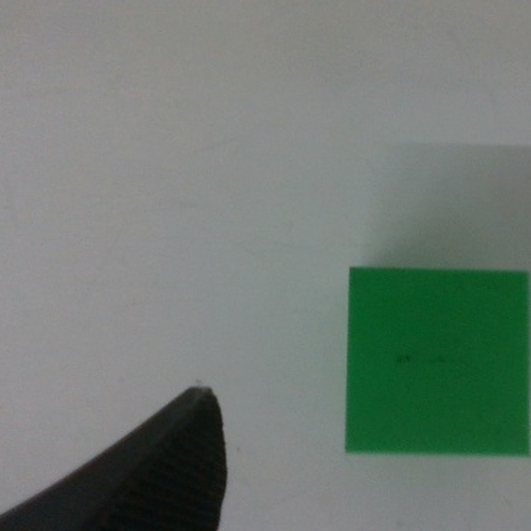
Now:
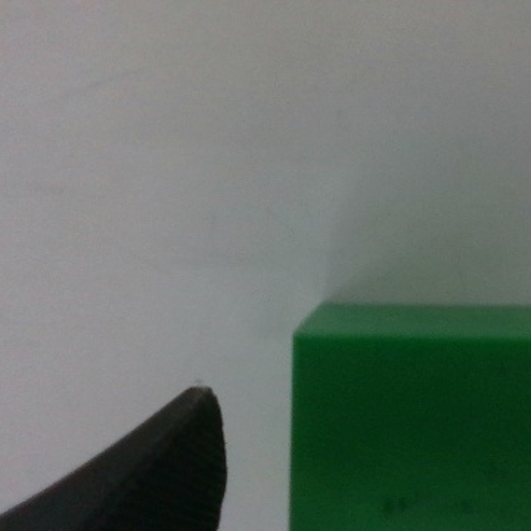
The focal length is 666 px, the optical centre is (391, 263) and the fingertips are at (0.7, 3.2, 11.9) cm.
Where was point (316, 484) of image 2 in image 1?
[361, 347]
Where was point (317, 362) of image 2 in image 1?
[363, 280]
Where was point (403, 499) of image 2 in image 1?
[407, 355]
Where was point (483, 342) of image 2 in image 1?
[454, 275]
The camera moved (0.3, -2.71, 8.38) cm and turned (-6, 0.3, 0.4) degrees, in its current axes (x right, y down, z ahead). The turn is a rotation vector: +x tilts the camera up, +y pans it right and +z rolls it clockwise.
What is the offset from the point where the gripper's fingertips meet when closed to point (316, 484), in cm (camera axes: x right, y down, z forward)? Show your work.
In image 1: (361, 347)
Lens distortion: small
Without the rotation = (361, 347) rotated by (6, -0.3, -0.4) degrees = (358, 277)
Shift in y = 277 − 484 = -207 px
Pixels from centre = 277 − 263 = 14 px
Depth = (focal length × move down − pixels from centre × move ahead) ÷ shift = (666 × (-2.71) − 14 × 8.38) ÷ (-207) = (-1804.86 − 117.32) ÷ (-207) = -1922.18 ÷ (-207) = 9.3 cm
Right of the camera = (x − centre x) × depth ÷ focal length = (316 − 391) × 9.3 ÷ 666 = -1.0 cm
Down from the camera = (y − centre y) × depth ÷ focal length = (484 − 263) × 9.3 ÷ 666 = 3.1 cm
Offset = (right, down, depth) − fingertips = (-1.0, 3.1, 9.3) − (0.7, 3.2, 11.9) = (-1.7, -0.1, -2.6) cm
If I closed now, would that point be between the fingertips? yes
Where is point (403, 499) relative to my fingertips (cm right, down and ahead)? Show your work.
In image 1: (407, 355)
Lens distortion: small
Without the rotation = (407, 355) rotated by (6, -0.3, -0.4) degrees = (404, 285)
Shift in y = 285 − 499 = -214 px
Pixels from centre = 285 − 263 = 22 px
Depth = (focal length × move down − pixels from centre × move ahead) ÷ shift = (666 × (-2.71) − 22 × 8.38) ÷ (-214) = (-1804.86 − 184.36) ÷ (-214) = -1989.22 ÷ (-214) = 9.3 cm
Right of the camera = (x − centre x) × depth ÷ focal length = (403 − 391) × 9.3 ÷ 666 = 0.2 cm
Down from the camera = (y − centre y) × depth ÷ focal length = (499 − 263) × 9.3 ÷ 666 = 3.3 cm
Offset = (right, down, depth) − fingertips = (0.2, 3.3, 9.3) − (0.7, 3.2, 11.9) = (-0.5, 0.1, -2.6) cm
If I closed now, would that point be between the fingertips? yes
